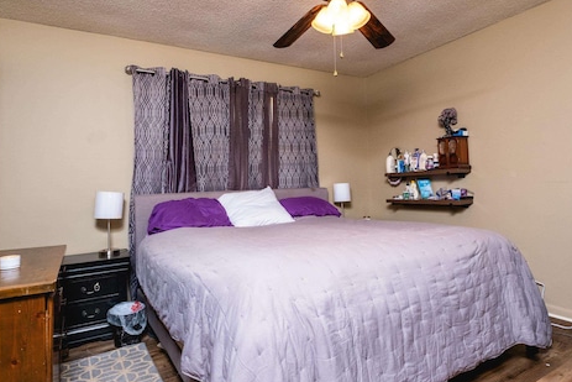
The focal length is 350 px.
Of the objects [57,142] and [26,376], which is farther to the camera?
[57,142]

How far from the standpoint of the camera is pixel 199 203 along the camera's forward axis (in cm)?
298

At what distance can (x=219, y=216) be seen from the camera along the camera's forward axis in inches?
114

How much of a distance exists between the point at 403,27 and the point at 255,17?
1317 mm

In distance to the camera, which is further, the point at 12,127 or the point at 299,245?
the point at 12,127

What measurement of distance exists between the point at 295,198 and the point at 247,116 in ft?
3.23

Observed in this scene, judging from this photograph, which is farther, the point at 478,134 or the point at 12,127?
the point at 478,134

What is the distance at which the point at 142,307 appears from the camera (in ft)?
8.47

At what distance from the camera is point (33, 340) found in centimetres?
140

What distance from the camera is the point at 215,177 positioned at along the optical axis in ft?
11.4

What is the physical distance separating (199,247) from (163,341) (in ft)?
2.48

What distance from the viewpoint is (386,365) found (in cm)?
143

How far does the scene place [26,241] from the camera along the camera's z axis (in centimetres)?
277

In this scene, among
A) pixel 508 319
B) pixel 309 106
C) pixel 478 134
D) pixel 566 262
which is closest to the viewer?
pixel 508 319

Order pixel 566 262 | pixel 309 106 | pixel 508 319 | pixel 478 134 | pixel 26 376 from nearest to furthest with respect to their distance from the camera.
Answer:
pixel 26 376 < pixel 508 319 < pixel 566 262 < pixel 478 134 < pixel 309 106

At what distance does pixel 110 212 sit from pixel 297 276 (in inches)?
79.3

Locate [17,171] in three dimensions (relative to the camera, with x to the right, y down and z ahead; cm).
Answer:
(-209, -15, 275)

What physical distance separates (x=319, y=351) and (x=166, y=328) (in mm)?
1130

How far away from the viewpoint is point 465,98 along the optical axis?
132 inches

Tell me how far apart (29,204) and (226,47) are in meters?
2.20

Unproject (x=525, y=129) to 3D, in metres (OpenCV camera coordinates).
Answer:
(1.99, -0.51, 2.91)

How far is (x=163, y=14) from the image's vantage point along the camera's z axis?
109 inches

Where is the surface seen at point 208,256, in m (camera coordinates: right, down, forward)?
(-0.38, 0.32, 1.69)
